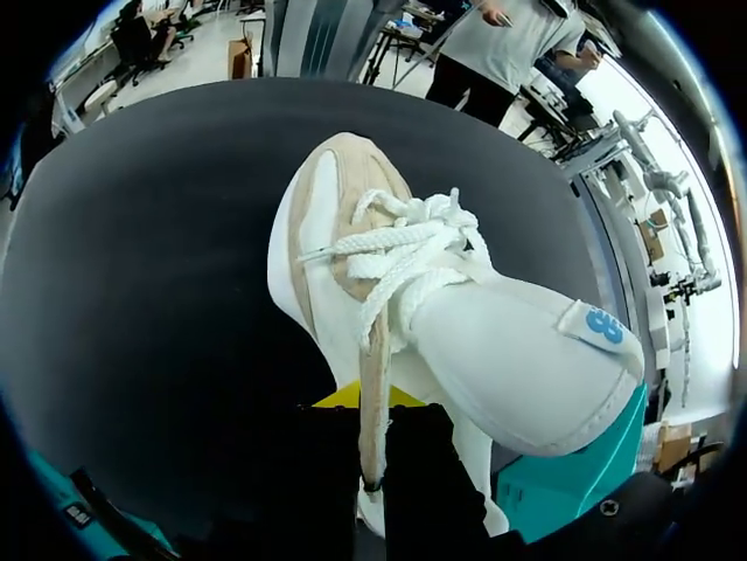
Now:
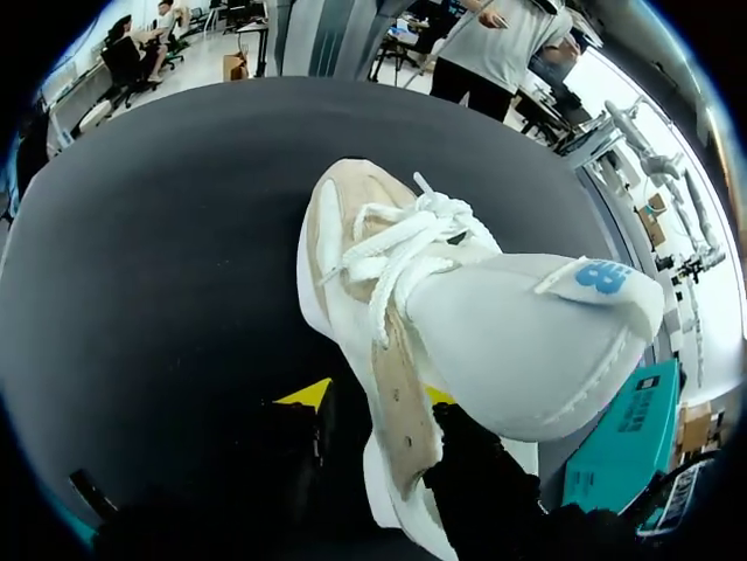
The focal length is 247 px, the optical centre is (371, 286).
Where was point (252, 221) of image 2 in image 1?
[227, 222]
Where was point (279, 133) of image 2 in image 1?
[262, 139]
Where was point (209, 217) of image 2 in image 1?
[194, 216]
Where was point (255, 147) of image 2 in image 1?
[238, 152]
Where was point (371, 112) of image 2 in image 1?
[353, 117]
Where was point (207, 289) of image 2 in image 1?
[187, 276]
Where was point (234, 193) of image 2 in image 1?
[216, 195]
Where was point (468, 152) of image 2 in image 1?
[446, 159]
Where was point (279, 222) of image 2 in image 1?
[248, 224]
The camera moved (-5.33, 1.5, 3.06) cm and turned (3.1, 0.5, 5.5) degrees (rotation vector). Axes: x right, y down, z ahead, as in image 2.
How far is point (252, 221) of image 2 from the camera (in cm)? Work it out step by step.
In image 1: (227, 222)
Lens distortion: too large to triangulate
Depth ≈ 18.5 cm
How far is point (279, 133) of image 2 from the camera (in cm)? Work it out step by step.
In image 1: (262, 139)
Lens distortion: too large to triangulate
Depth ≈ 22.9 cm
